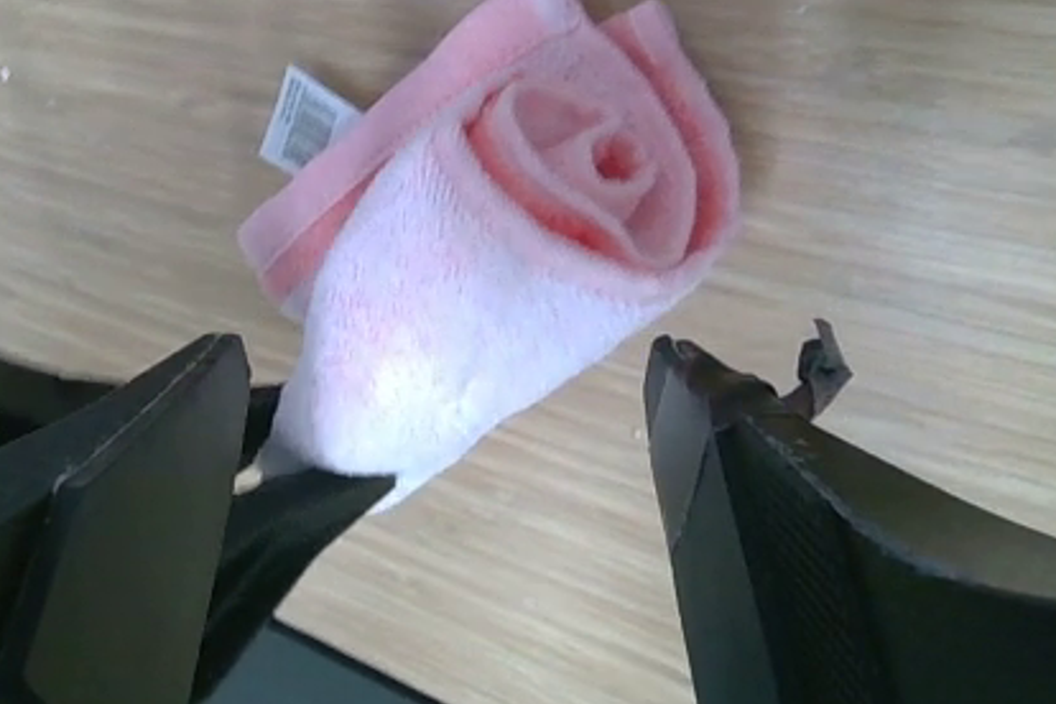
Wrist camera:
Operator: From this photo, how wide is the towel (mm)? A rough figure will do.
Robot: Just about 109 millimetres.
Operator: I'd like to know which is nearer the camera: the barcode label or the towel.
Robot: The towel is closer to the camera.
